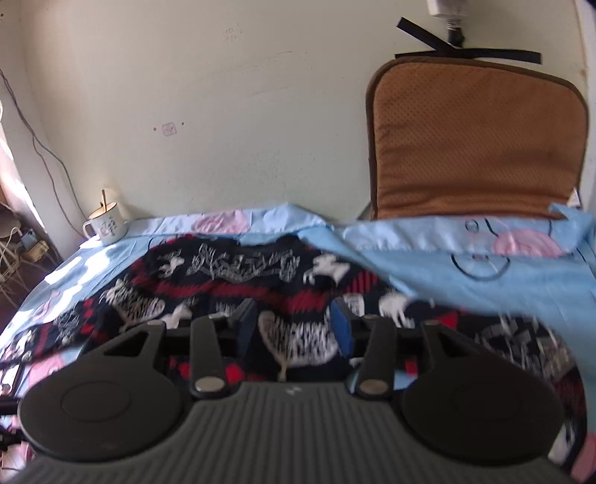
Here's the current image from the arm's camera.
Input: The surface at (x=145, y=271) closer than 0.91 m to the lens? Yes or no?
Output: Yes
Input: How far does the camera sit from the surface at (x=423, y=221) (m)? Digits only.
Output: 0.363
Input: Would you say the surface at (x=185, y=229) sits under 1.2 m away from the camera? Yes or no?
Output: Yes
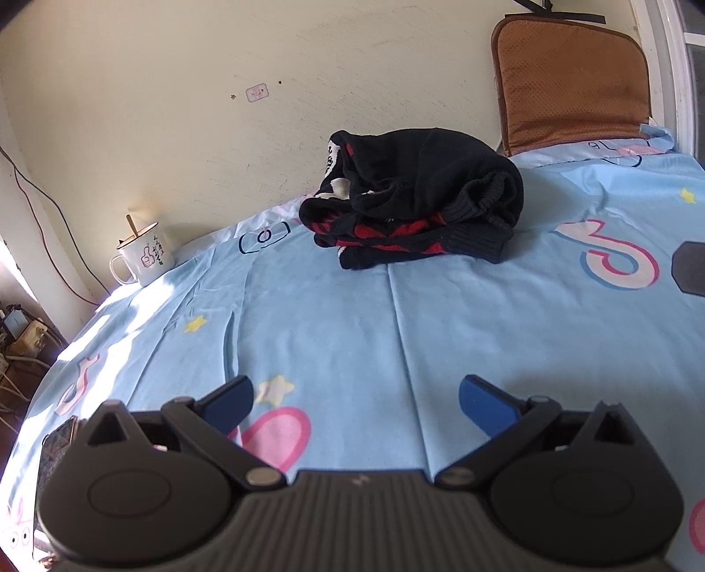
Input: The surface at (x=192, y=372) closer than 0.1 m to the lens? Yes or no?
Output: No
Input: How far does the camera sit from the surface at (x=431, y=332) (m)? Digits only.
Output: 0.208
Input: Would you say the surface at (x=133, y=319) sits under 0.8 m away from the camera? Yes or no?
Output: Yes
